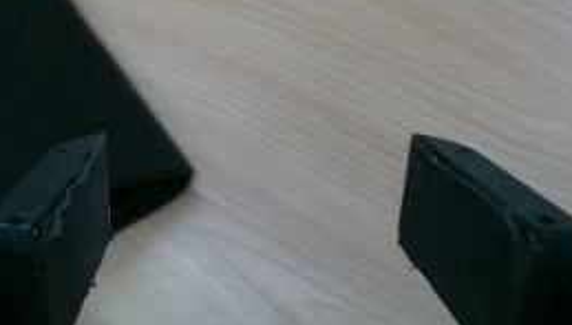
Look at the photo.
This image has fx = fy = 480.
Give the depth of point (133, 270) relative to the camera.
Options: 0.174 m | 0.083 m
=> 0.174 m
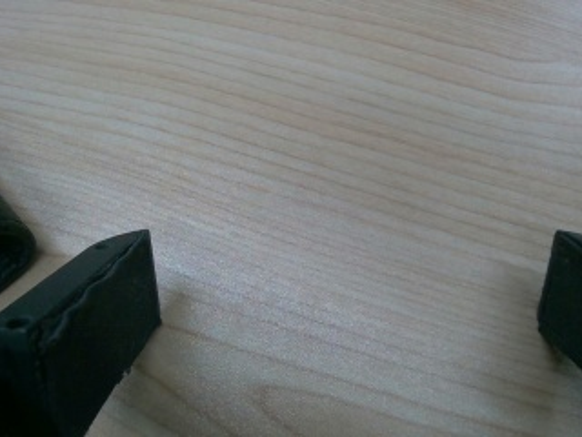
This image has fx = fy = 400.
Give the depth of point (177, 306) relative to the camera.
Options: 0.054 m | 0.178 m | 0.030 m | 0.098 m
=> 0.098 m
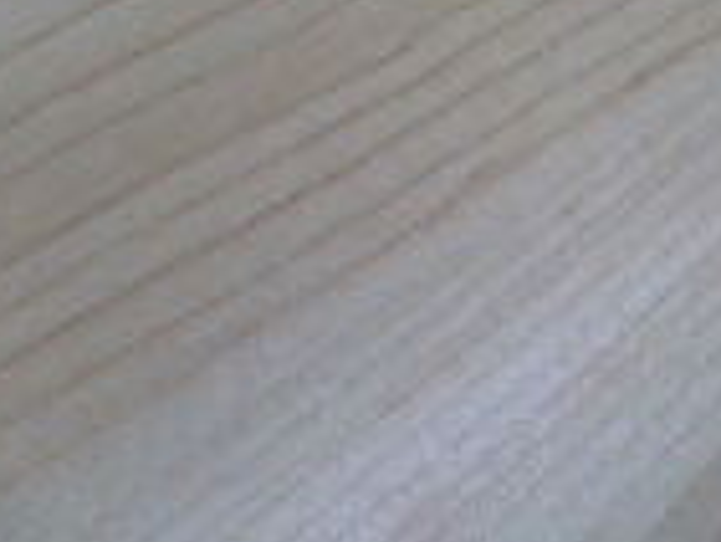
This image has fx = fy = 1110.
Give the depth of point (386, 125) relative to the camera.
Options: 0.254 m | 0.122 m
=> 0.122 m
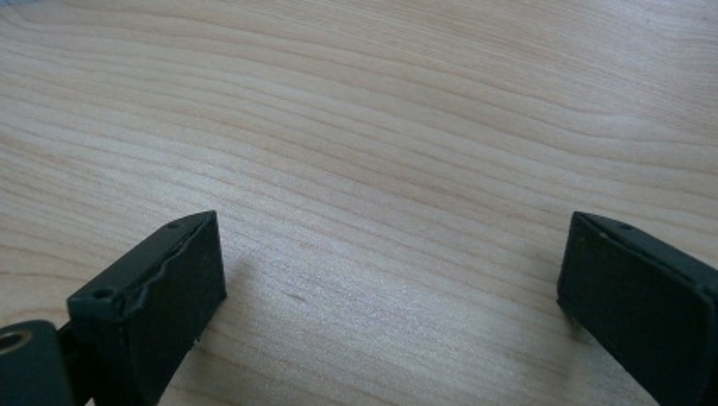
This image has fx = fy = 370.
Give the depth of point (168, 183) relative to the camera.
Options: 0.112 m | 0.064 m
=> 0.112 m
